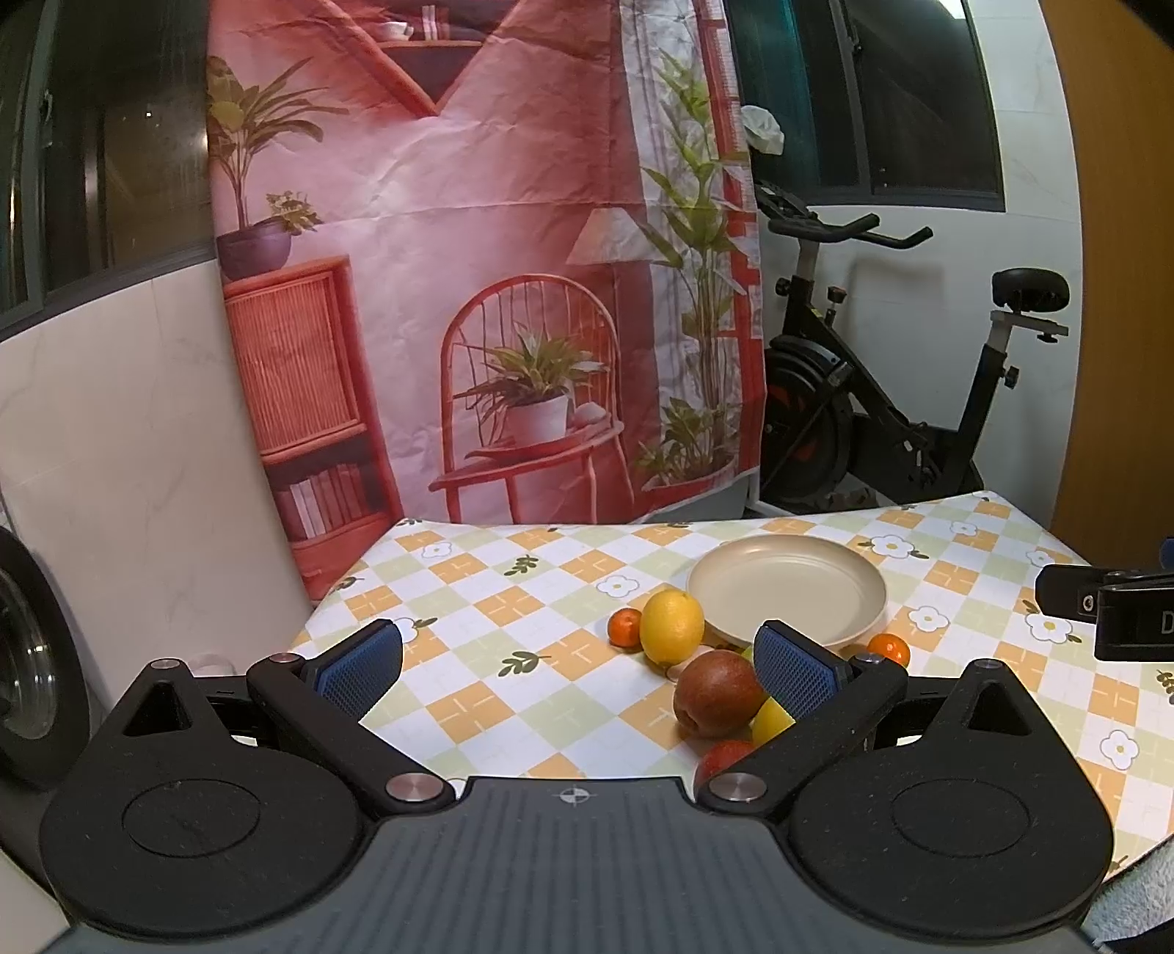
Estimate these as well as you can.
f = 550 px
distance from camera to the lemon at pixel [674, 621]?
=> The lemon at pixel [674, 621] sits about 17.0 in away.
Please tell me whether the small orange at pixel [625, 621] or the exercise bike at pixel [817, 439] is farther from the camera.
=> The exercise bike is the more distant one.
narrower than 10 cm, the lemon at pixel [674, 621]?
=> yes
